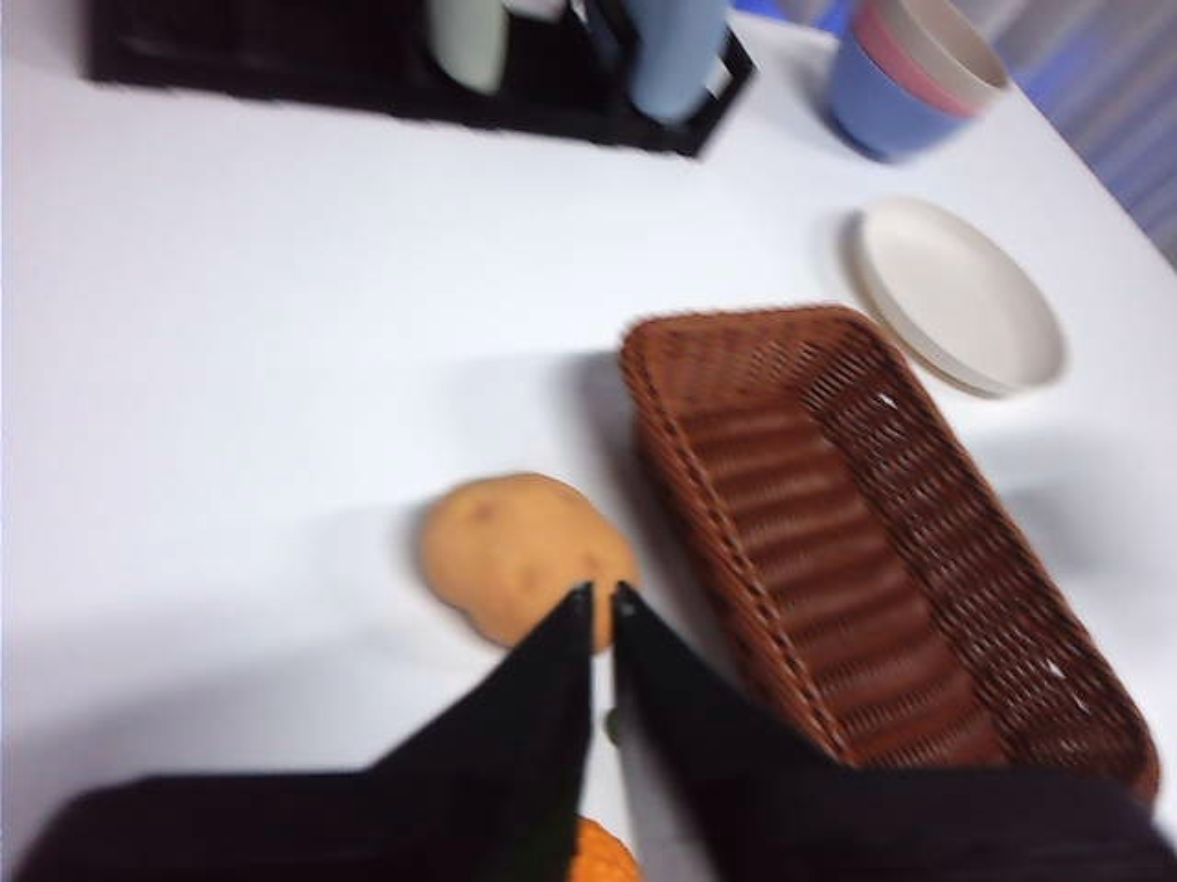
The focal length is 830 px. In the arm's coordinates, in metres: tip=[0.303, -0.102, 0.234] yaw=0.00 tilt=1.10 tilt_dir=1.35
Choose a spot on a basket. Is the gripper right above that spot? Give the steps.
Basket: pixel (865, 552)
Spot straight below the gripper: below the image
Error right in the image: about 0.238 m
Error up in the image: about 0.183 m
Image right, in the arm's axes = (cos(yaw), sin(yaw)) = (cos(0.00), sin(0.00)) = (1.000, 0.000)
Image up, in the arm's axes = (-sin(yaw), cos(yaw)) = (0.000, 1.000)
Move = error right * image right + error up * image up = 0.238 * (1.000, 0.000) + 0.183 * (0.000, 1.000) = (0.238, 0.183) m
Goal = tip + move = (0.303, -0.102) + (0.238, 0.183) = (0.541, 0.081) m
Distance to move = sqrt(0.238^2 + 0.183^2) = 0.300 m
Lined up (within 0.02 m)? 0.300 >= 0.02, so no
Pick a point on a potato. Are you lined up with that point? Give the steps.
Potato: pixel (525, 559)
Spot straight below the gripper: below the image
Error right in the image: about 0.033 m
Error up in the image: about 0.105 m
Image right, in the arm's axes = (cos(yaw), sin(yaw)) = (cos(0.00), sin(0.00)) = (1.000, 0.000)
Image up, in the arm's axes = (-sin(yaw), cos(yaw)) = (0.000, 1.000)
Move = error right * image right + error up * image up = 0.033 * (1.000, 0.000) + 0.105 * (0.000, 1.000) = (0.033, 0.105) m
Goal = tip + move = (0.303, -0.102) + (0.033, 0.105) = (0.336, 0.003) m
Distance to move = sqrt(0.033^2 + 0.105^2) = 0.110 m
Lined up (within 0.02 m)? 0.110 >= 0.02, so no
